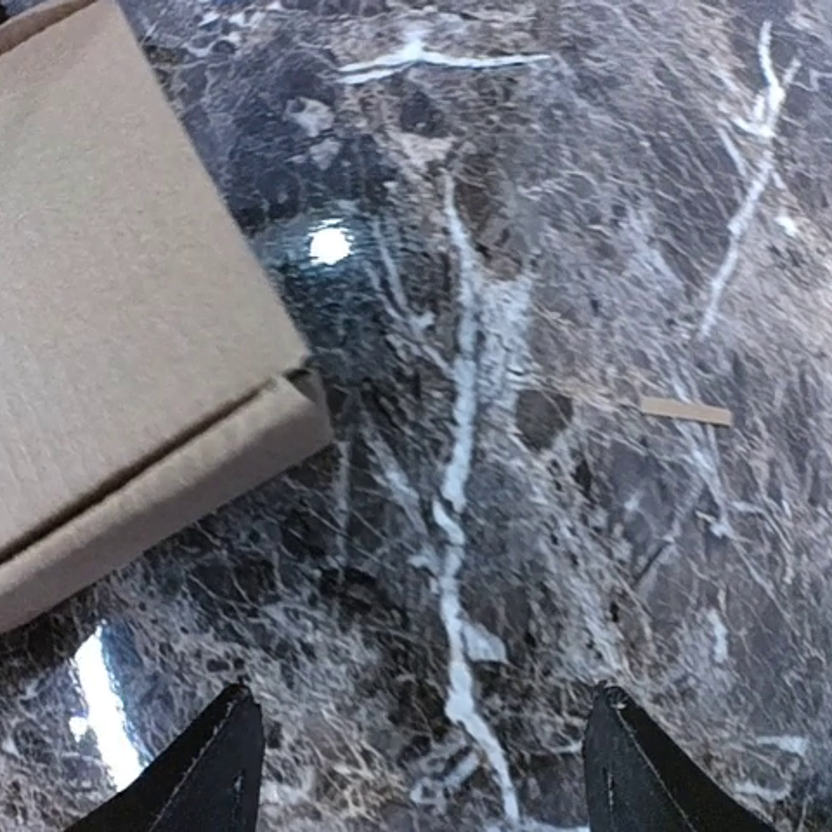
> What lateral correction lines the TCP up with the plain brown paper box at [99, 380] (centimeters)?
The off-center distance of the plain brown paper box at [99, 380] from the gripper centerline is 5.1cm left.
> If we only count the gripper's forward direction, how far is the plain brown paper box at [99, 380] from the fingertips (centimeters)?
For the fingertips to be even with the plain brown paper box at [99, 380], the arm must advance 1.5cm.
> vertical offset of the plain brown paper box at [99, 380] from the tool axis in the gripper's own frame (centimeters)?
In the tool frame, the vertical correction needed to align with the plain brown paper box at [99, 380] is 5.7cm up.
